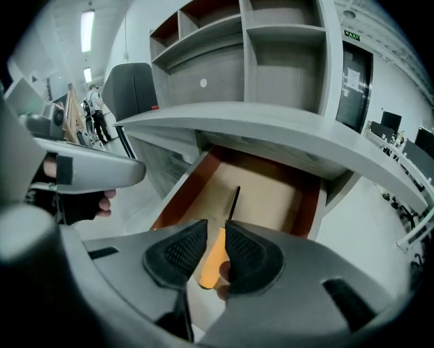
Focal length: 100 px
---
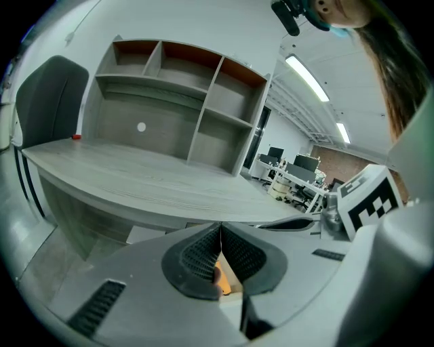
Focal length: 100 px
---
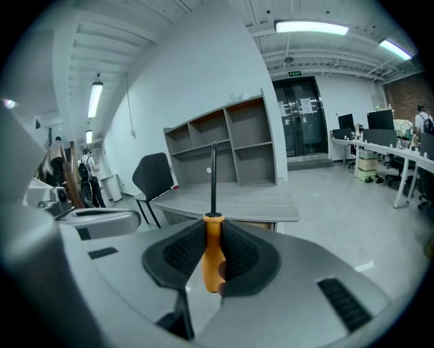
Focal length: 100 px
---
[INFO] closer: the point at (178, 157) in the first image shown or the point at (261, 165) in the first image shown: the point at (261, 165) in the first image shown
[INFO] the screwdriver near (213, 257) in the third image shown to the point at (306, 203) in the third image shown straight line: 174.1 centimeters
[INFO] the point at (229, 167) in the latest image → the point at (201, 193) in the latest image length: 31.2 centimeters
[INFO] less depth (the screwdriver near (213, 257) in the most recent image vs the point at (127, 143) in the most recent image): the screwdriver near (213, 257) in the most recent image
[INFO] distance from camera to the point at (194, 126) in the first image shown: 9.0 centimeters
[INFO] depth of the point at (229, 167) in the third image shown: 85.6 centimeters
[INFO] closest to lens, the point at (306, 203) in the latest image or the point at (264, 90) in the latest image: the point at (264, 90) in the latest image
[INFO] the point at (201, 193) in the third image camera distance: 76.9 centimeters
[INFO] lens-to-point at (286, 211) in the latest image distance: 37.2 centimeters
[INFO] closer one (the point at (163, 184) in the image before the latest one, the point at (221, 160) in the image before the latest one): the point at (163, 184) in the image before the latest one
